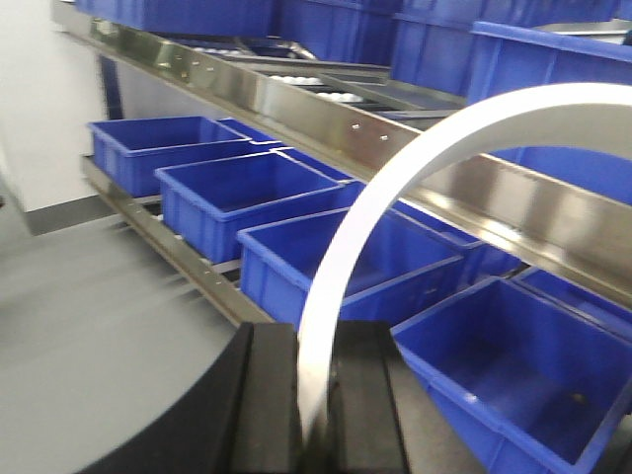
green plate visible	false
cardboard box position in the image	no cardboard box in this image
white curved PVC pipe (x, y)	(395, 189)
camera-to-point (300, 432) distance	8 cm
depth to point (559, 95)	12 cm
